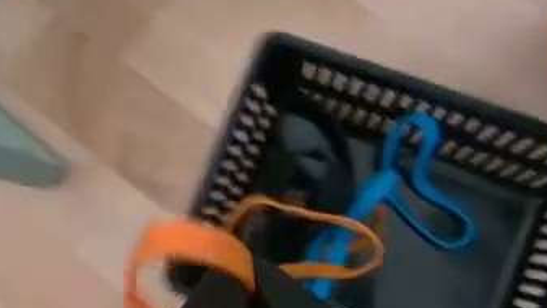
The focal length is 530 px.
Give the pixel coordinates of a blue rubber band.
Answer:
(396, 195)

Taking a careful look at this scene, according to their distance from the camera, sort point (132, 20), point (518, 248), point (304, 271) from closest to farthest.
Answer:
point (304, 271)
point (518, 248)
point (132, 20)

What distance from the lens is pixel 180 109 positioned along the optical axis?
0.268 m

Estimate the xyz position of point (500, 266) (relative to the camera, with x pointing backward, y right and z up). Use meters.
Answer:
(-0.251, 0.102, -0.051)

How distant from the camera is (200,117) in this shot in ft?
0.877

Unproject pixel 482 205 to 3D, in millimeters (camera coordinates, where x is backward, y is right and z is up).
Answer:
(-257, 95, -24)

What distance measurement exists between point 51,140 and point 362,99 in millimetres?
157

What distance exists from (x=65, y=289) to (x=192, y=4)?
0.161 metres

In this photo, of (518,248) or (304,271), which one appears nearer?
(304,271)

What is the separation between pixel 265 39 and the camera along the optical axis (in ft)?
0.710

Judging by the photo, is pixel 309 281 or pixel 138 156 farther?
pixel 138 156

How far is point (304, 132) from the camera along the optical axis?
26.1cm

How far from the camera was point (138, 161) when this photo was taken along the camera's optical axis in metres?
0.263

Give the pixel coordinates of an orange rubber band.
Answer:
[171, 247]

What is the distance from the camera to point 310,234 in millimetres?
242

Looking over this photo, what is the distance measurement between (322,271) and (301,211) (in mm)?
28

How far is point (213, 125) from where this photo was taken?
26.6 centimetres

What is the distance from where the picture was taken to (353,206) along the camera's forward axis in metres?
0.234

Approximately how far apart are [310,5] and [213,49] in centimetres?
5.4
